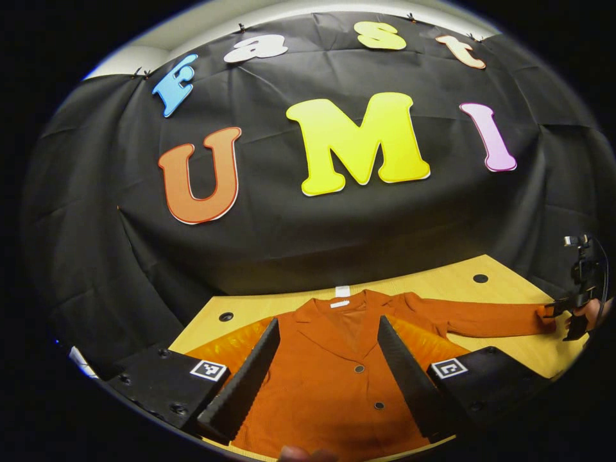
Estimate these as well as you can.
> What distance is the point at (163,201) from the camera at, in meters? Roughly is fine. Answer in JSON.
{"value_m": 0.57}
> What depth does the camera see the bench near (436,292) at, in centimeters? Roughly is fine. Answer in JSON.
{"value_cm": 47}
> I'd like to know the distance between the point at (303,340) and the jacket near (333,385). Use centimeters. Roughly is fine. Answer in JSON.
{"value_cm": 18}
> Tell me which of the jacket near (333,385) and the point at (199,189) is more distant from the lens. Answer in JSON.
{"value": "point at (199,189)"}
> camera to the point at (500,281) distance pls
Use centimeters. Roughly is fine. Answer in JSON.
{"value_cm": 39}
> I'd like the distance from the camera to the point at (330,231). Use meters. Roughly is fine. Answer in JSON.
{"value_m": 0.56}
